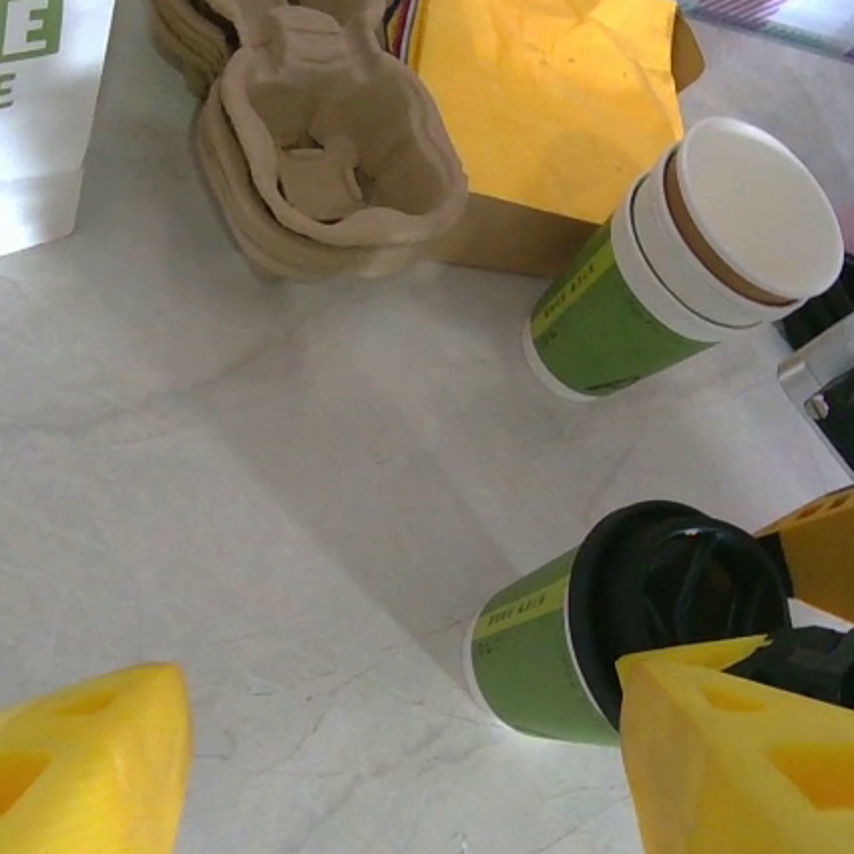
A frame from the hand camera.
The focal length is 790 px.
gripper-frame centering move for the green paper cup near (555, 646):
5.3 cm right; 11.8 cm down
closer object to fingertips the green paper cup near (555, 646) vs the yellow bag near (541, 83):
The green paper cup
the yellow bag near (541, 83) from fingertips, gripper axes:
8.5 cm right; 4.0 cm up; 43.5 cm forward
